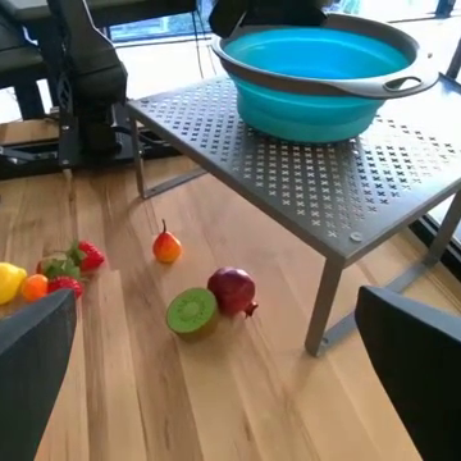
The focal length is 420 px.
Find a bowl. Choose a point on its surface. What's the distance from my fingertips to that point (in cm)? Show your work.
Where the fingertips would meet: at (225, 300), depth: about 10.9 cm
Bowl: at (339, 63), depth: about 46.8 cm
Ahead = object depth - fingertip depth = 46.8 - 10.9 = 35.9 cm
Right of the fingertips: about 16.5 cm
Down from the fingertips: about -20.7 cm
Total distance = sqrt(ahead^2 + right^2 + down^2) = sqrt(35.9^2 + 16.5^2 + (-20.7)^2) = 44.6 cm
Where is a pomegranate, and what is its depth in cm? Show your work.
Location: (232, 286)
Edge pixels: (232, 268), (232, 315)
Span in the image = 315 - 268 = 47 px
True span: about 4.6 cm
Distance from the camera = focal length * true span / span in the image = 420 * 4.6 / 47 = 41.1 cm
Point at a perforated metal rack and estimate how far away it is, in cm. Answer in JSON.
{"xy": [346, 191], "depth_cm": 34.8}
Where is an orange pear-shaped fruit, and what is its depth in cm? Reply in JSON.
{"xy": [167, 249], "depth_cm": 46.9}
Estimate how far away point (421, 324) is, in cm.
8.2
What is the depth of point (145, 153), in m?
0.636
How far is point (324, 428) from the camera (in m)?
0.336
